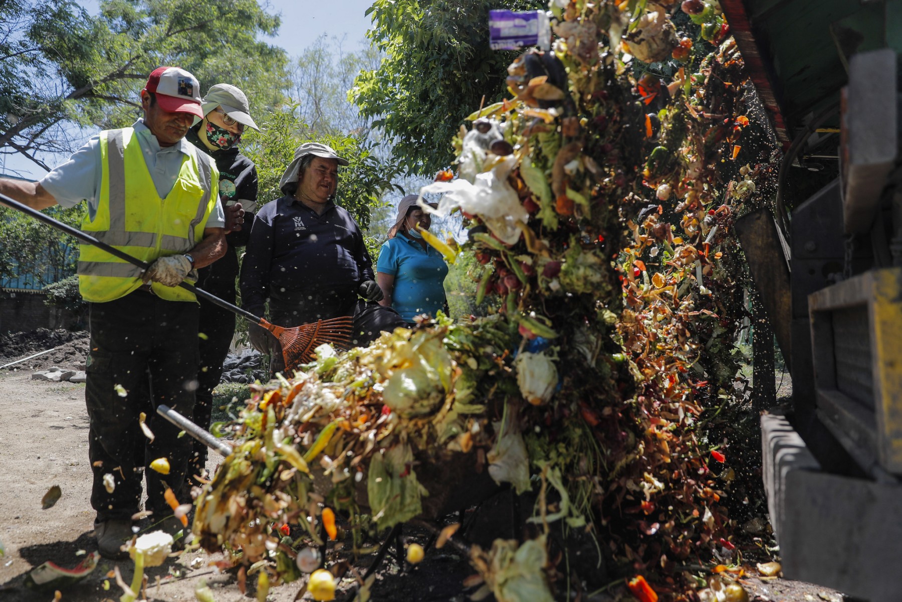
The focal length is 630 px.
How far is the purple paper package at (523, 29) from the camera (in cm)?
196.2
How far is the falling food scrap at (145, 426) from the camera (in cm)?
229.3
